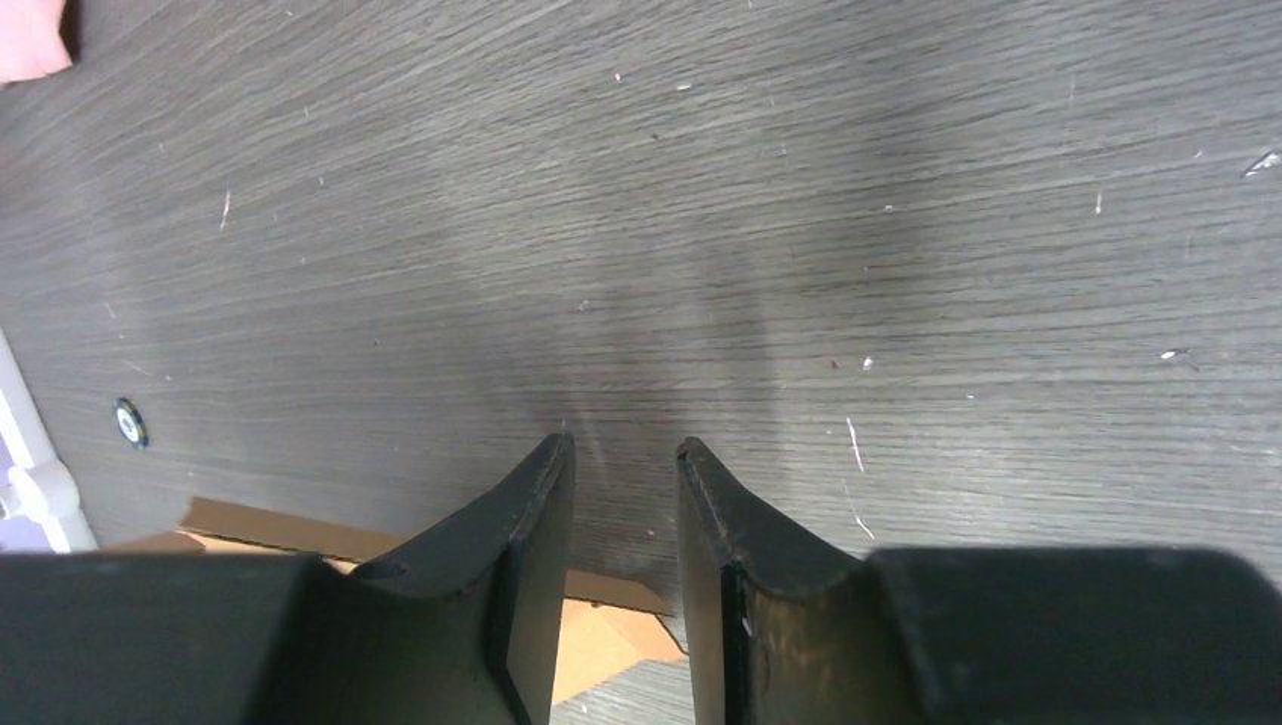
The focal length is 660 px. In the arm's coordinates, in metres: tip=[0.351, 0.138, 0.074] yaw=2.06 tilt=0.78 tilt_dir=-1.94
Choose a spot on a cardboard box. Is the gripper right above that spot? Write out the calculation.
Cardboard box: at (616, 635)
Spot straight below the gripper: (734, 375)
Error right in the picture ≈ -0.024 m
Error up in the picture ≈ -0.086 m
Picture right, in the arm's axes = (cos(yaw), sin(yaw)) = (cos(2.06), sin(2.06)) = (-0.470, 0.883)
Picture up, in the arm's axes = (-sin(yaw), cos(yaw)) = (-0.883, -0.470)
Move = error right * picture right + error up * picture up = -0.024 * (-0.470, 0.883) + (-0.086) * (-0.883, -0.470) = (0.087, 0.019) m
New position = tip + move = (0.351, 0.138) + (0.087, 0.019) = (0.438, 0.157) m
Distance to move = sqrt(0.087^2 + 0.019^2) = 0.089 m
Lined up (within 0.02 m)? 0.089 >= 0.02, so no
